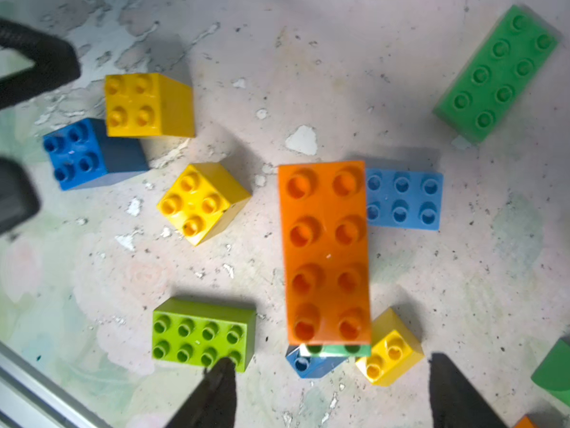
I'm the arm. In my wrist camera, how far is the yellow square brick @ <149, 102> above or below where I'm pointing?
[A] 4.6 centimetres up
[B] 4.6 centimetres down
A
I'm the arm. In my wrist camera, how far is the green brick @ <489, 84> above or below where I'm pointing?
[A] 5.4 centimetres down
[B] 5.4 centimetres up
B
I'm the arm. In my wrist camera, how far is the orange brick @ <321, 190> above or below where I'm pointing?
[A] 3.5 centimetres up
[B] 3.5 centimetres down
A
right shift needed to reach the yellow square brick @ <149, 102>?
[A] No
[B] Yes
A
